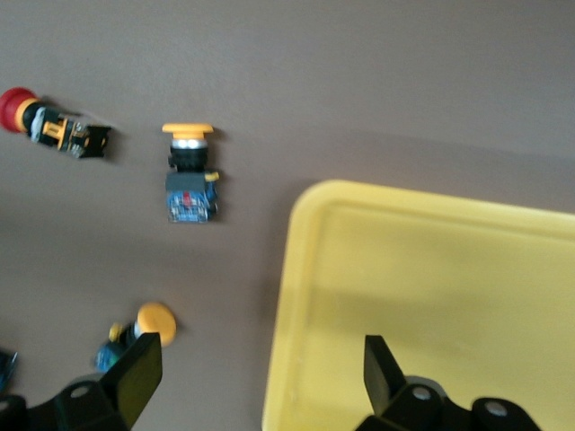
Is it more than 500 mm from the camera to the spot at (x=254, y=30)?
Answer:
No
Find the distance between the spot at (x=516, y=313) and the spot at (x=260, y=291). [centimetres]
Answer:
22.4
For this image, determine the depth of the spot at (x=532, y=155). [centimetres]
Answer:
27.3
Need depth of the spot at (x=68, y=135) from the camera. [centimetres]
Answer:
26.9
